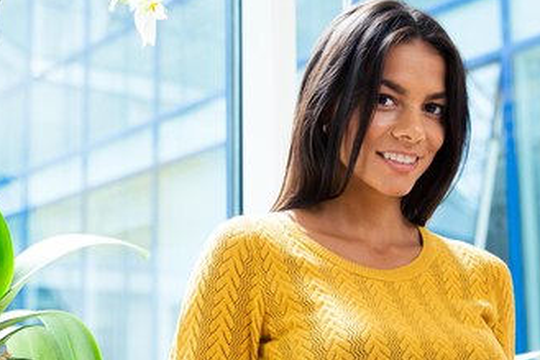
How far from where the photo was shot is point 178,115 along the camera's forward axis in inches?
77.1

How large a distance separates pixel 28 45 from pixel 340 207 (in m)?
0.71

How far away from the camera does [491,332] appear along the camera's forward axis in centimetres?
141

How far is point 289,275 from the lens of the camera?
4.28 feet

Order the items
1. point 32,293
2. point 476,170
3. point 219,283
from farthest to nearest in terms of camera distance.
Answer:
point 476,170, point 32,293, point 219,283

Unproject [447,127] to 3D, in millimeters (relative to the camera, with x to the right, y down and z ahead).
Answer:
(260, -77, 1465)

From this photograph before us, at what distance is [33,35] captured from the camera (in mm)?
1808

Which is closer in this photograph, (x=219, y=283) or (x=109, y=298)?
(x=219, y=283)

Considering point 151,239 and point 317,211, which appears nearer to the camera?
point 317,211

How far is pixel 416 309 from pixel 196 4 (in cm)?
93

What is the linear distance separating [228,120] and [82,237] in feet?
2.22

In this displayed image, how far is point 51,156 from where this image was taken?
178 centimetres

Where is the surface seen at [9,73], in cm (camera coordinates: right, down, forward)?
(-47, -19, 177)

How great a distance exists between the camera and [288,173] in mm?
1444

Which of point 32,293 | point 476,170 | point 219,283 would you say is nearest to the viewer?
point 219,283

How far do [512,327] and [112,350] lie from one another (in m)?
0.72

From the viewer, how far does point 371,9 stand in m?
1.42

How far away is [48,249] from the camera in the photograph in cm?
139

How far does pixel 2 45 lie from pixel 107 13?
23cm

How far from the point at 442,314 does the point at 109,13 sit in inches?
36.1

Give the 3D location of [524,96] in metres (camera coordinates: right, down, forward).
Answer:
(0.67, -0.22, 2.64)

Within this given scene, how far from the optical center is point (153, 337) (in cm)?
185

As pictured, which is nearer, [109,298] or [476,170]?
[109,298]
